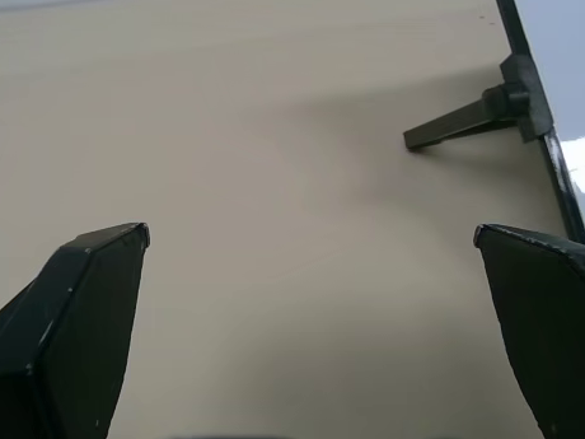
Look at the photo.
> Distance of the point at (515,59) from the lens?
The depth is 7.5 inches.
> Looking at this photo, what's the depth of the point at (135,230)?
Looks like 3.9 inches.
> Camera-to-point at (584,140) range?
It's roughly 7.4 inches from the lens.
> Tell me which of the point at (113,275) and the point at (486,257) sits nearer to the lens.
The point at (113,275) is the nearer one.
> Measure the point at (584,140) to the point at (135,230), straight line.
Approximately 6.7 inches.
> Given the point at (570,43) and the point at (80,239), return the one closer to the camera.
The point at (80,239), I think.
